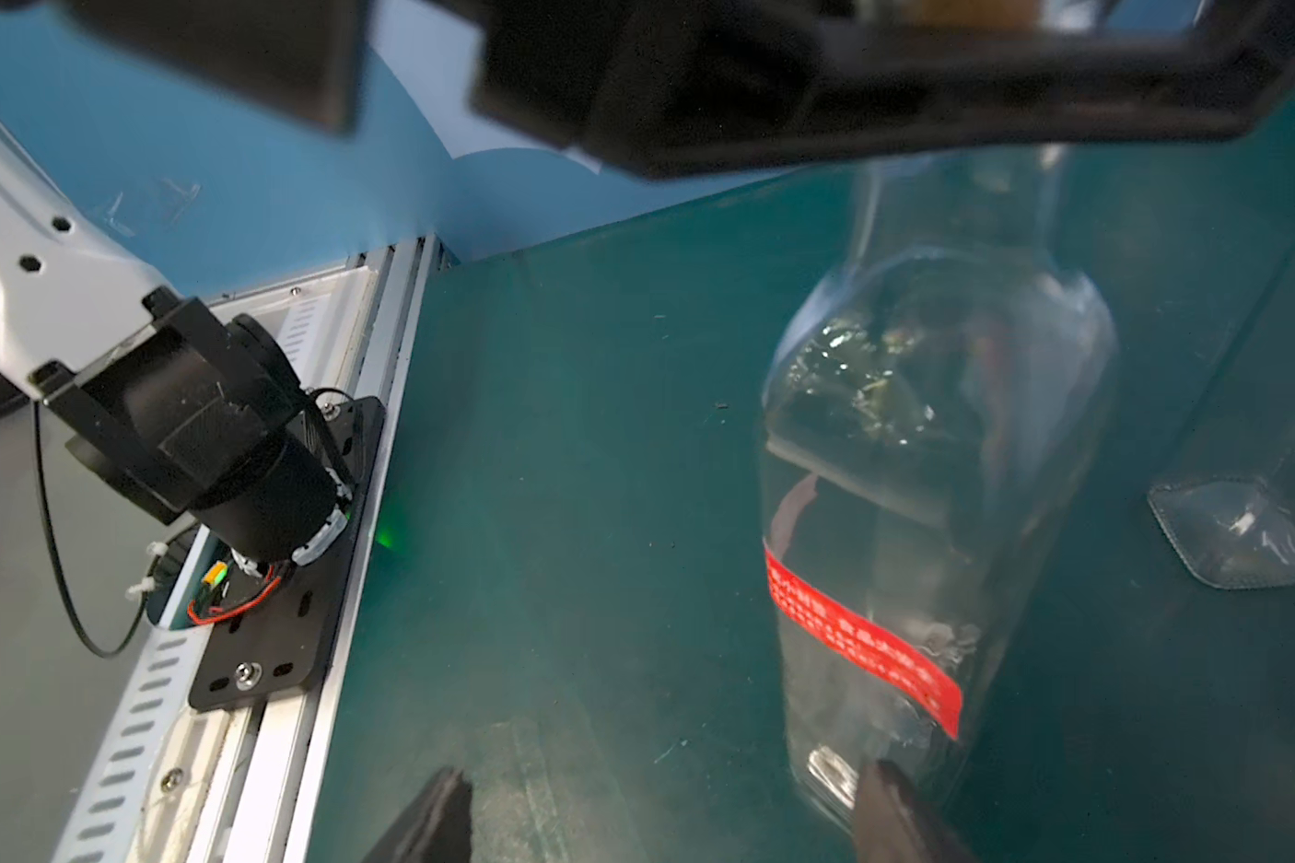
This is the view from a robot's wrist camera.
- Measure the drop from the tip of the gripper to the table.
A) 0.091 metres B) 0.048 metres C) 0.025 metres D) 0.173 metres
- D
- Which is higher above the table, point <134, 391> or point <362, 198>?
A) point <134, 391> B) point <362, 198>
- A
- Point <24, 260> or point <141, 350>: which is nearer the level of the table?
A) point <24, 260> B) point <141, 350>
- B
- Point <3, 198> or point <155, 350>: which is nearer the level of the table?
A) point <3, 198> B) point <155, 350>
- B
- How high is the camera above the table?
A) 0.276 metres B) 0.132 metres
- A
